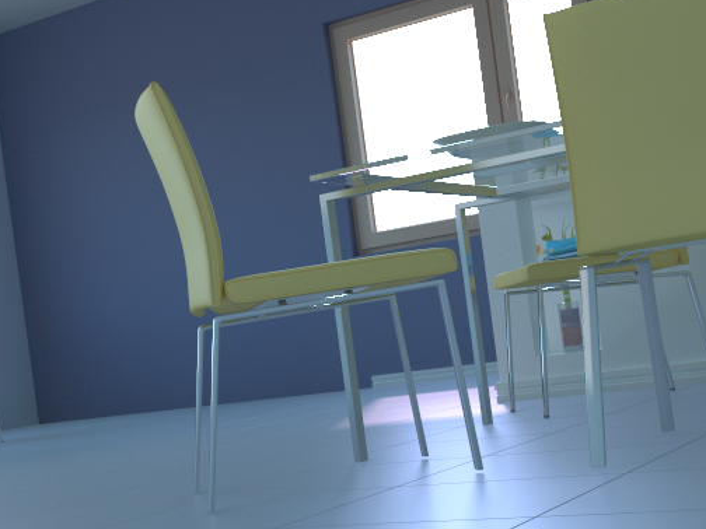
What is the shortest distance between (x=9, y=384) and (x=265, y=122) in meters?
2.40

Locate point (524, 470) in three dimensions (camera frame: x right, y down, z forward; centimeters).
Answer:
(28, 34, 200)

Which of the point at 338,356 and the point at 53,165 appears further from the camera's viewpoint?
the point at 53,165

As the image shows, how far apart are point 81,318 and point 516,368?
442 cm

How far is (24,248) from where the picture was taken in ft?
26.1

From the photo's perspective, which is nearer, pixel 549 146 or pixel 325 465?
pixel 549 146

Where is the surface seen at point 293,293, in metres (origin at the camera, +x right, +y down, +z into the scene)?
(-0.10, 0.05, 2.02)

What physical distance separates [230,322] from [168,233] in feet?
16.7

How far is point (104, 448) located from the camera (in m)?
4.21

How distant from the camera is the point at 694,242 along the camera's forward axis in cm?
196

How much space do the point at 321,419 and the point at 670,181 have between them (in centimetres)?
256

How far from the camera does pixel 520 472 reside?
1.99 metres

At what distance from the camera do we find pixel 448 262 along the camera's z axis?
2068 millimetres

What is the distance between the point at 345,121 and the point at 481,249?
1077mm

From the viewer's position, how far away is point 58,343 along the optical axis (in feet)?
25.7

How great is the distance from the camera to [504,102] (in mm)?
6260

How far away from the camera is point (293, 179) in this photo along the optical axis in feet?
22.7

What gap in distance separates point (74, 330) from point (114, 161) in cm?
109

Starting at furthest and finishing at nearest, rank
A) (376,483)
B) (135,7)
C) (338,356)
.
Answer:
(135,7)
(338,356)
(376,483)

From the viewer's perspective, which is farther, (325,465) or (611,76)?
(325,465)

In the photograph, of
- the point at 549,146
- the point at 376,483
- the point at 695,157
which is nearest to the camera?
the point at 695,157

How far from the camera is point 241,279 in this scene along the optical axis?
2.01 m

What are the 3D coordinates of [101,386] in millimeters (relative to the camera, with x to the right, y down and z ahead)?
(-1560, 760, 7641)
